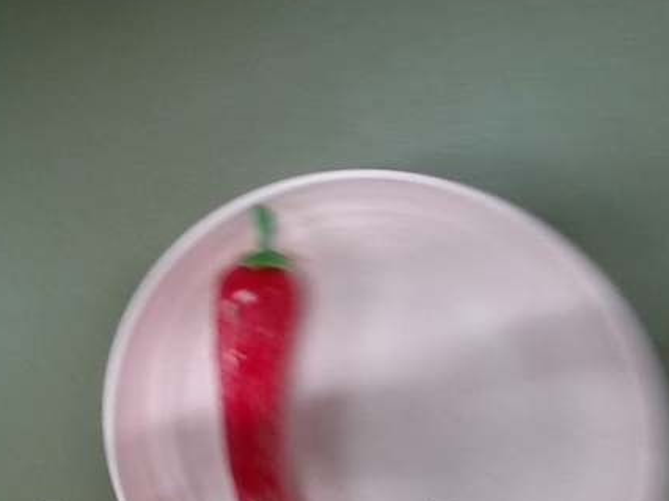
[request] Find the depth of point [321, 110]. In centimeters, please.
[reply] 23 centimeters.
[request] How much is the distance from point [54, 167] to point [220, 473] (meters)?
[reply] 0.15 meters.
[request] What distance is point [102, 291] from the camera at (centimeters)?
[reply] 25 centimeters.
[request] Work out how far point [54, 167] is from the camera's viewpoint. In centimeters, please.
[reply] 25 centimeters.
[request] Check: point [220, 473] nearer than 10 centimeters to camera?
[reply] No.
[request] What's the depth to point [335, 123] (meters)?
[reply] 0.23 meters.
